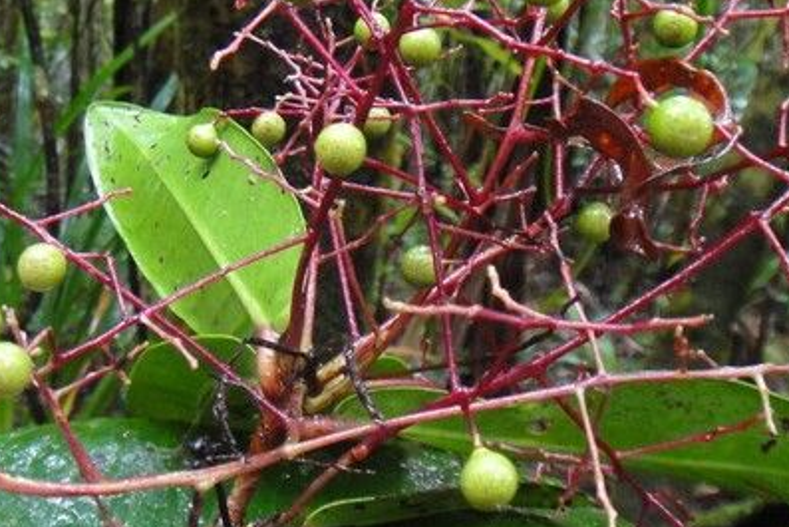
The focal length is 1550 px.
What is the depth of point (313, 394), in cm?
19.9
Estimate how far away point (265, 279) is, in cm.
21.7
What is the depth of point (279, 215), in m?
0.220
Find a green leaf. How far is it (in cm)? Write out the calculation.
Location: (197, 215)
Opposite edges: (104, 104), (287, 321)
Apparent size = √((287 − 104)² + (321 − 104)²) = 284 px
Actual size ≈ 4.0 cm
Depth = focal length × actual size / apparent size = 1550 × 4.0 / 284 = 21.8 cm
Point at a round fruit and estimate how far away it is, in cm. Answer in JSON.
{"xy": [680, 126], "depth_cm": 17.1}
